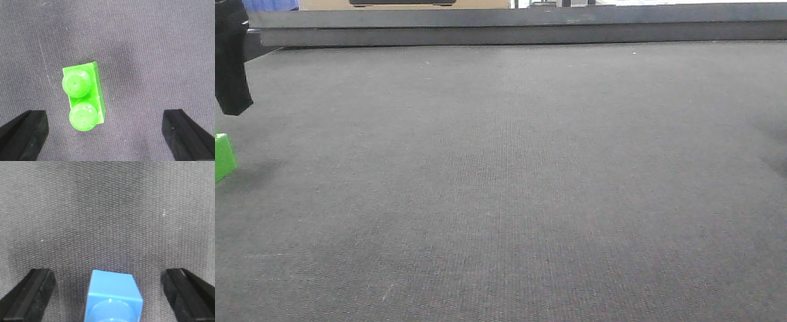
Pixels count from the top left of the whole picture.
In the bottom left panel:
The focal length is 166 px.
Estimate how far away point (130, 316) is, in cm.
8.4
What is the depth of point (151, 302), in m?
0.134
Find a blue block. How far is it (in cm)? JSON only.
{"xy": [112, 286], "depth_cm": 10.3}
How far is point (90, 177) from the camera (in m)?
0.121
